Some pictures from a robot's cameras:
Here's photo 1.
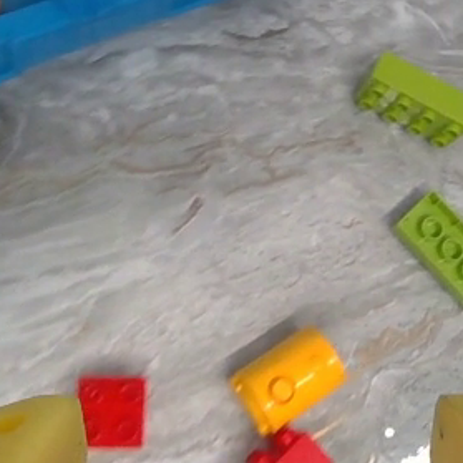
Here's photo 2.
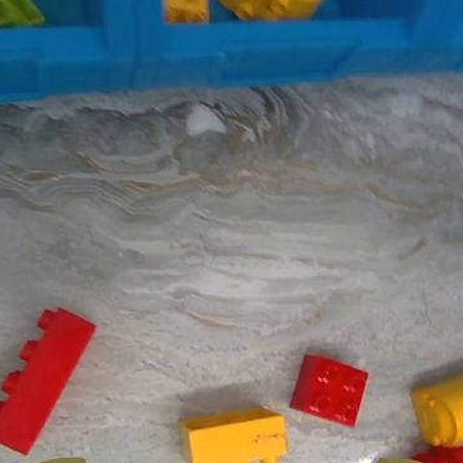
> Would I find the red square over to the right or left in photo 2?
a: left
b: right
b
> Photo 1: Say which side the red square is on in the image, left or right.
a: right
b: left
b
